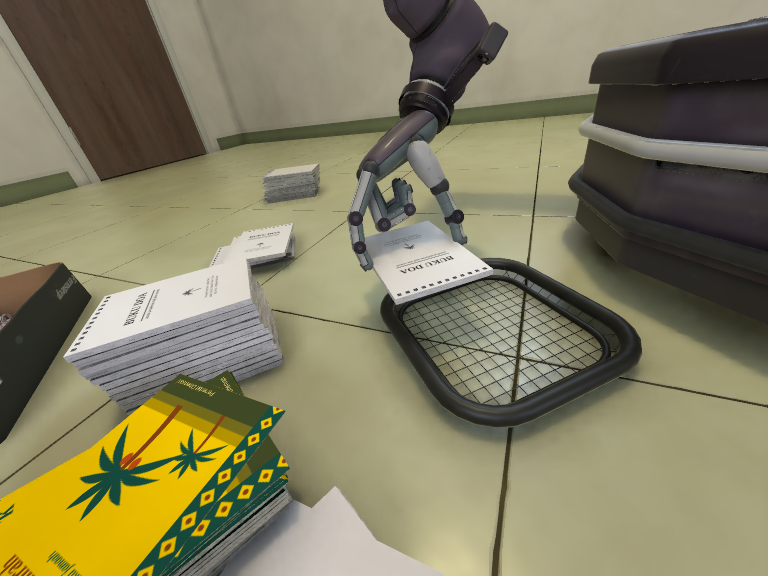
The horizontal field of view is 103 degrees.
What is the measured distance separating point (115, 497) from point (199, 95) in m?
2.974

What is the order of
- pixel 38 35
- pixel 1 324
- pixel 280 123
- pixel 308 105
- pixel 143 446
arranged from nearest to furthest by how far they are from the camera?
pixel 143 446 < pixel 1 324 < pixel 38 35 < pixel 308 105 < pixel 280 123

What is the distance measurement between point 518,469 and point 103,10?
292.1 centimetres

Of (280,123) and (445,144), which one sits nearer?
(445,144)

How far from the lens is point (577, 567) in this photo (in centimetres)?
17.9

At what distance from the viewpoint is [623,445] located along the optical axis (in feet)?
0.762

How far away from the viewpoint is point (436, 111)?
0.341 m

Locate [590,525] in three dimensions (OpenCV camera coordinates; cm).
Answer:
(13.0, 15.0, 19.5)

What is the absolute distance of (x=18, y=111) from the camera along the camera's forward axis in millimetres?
1549

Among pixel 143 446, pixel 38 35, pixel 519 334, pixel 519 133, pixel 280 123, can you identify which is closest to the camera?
pixel 143 446

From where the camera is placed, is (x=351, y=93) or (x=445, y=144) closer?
(x=445, y=144)

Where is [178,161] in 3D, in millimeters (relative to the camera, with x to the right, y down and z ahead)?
(-1508, -928, 2265)

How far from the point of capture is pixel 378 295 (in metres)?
0.445

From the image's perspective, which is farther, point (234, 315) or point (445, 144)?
point (445, 144)

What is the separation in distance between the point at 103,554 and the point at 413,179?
38.45 inches

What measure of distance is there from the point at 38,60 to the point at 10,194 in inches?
28.01

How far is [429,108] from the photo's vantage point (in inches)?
13.34

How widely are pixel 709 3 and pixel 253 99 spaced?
2749mm

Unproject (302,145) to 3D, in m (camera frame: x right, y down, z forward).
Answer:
(-0.562, -0.982, 2.127)

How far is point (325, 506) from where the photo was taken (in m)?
0.179

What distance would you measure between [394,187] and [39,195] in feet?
7.440

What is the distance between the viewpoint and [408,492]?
224 mm

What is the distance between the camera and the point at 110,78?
6.115ft
